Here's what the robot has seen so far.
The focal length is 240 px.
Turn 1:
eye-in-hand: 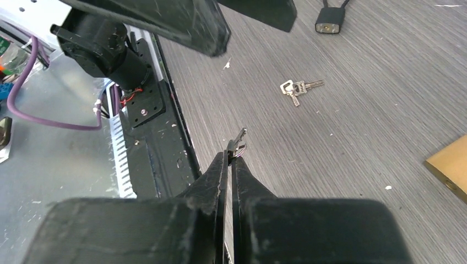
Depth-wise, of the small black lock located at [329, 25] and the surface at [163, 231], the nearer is the surface at [163, 231].
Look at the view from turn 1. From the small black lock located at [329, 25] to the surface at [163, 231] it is 36.1cm.
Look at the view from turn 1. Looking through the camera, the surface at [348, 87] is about 29.8cm away.
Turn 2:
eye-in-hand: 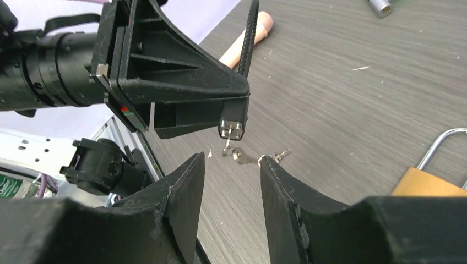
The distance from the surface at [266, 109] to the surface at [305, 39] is 16.4cm.
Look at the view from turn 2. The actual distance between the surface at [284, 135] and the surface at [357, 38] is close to 21.1cm.
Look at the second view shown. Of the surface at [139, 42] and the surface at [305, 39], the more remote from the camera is the surface at [305, 39].
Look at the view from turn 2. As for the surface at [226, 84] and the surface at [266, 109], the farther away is the surface at [266, 109].
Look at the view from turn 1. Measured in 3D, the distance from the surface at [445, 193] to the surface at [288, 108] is 18.3cm.
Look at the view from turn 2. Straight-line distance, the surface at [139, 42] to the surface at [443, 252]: 18.3cm.
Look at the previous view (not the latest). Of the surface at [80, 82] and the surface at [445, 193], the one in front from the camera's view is the surface at [445, 193].
